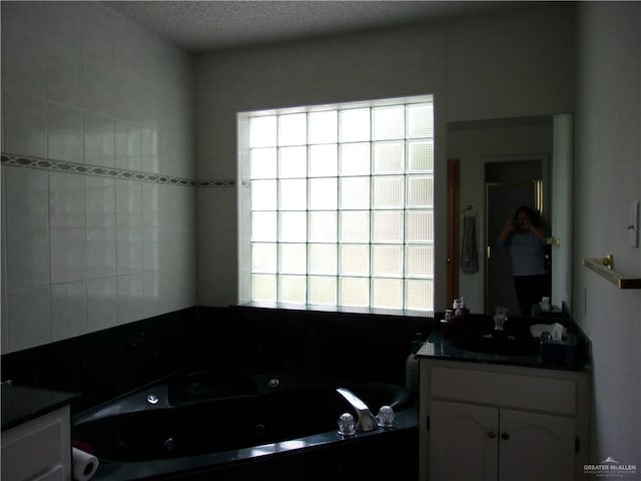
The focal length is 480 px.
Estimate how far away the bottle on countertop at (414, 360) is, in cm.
245.3
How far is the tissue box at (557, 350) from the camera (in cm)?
198.7
